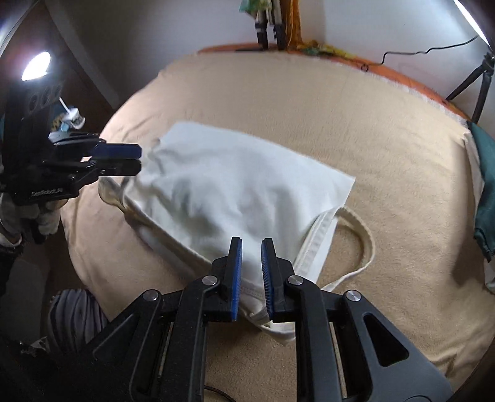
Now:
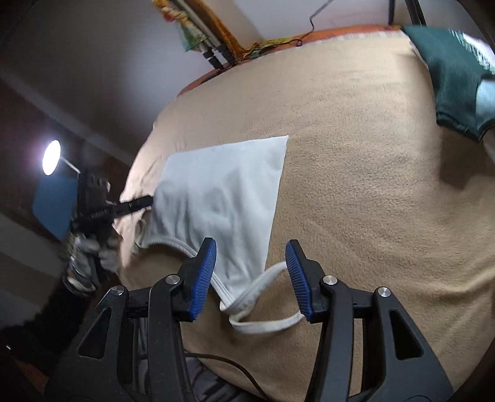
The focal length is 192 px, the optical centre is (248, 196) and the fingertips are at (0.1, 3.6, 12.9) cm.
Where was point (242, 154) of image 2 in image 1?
[300, 170]
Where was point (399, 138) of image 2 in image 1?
[438, 227]
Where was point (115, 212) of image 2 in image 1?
[83, 172]
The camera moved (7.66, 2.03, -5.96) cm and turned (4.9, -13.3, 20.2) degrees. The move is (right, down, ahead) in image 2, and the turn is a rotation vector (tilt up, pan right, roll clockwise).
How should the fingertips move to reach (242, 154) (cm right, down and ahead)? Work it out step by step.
In image 1: (300, 170)
Lens distortion: small
Corrected for the turn = (300, 170) rotated by (-4.9, 13.3, -20.2) degrees = (339, 159)
Disparity in x = 339 − 242 = 97 px
Pixels from centre = 339 − 248 = 91 px
Depth = (focal length × move right − pixels from centre × move ahead) ÷ disparity = (192 × 7.66 − 91 × (-5.96)) ÷ 97 = (1470.72 − (-542.36)) ÷ 97 = 2013.08 ÷ 97 = 20.8 cm
Right of the camera = (x − centre x) × depth ÷ focal length = (242 − 248) × 20.8 ÷ 192 = -0.7 cm
Down from the camera = (y − centre y) × depth ÷ focal length = (154 − 196) × 20.8 ÷ 192 = -4.5 cm
From the fingertips = (right, down, depth) − fingertips = (-0.7, -4.5, 20.8) − (0.1, 3.6, 12.9) = (-0.8, -8.1, 7.9) cm
Would the fingertips close on that exact spot? no
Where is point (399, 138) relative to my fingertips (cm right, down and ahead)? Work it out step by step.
In image 1: (438, 227)
Lens distortion: too large to triangulate
Depth ≈ 13.1 cm
Right of the camera ≈ 14.1 cm
Down from the camera ≈ -5.4 cm
From the fingertips = (right, down, depth) − fingertips = (14.1, -5.4, 13.1) − (0.1, 3.6, 12.9) = (14.0, -9.0, 0.2) cm
Would the fingertips close on that exact spot? no
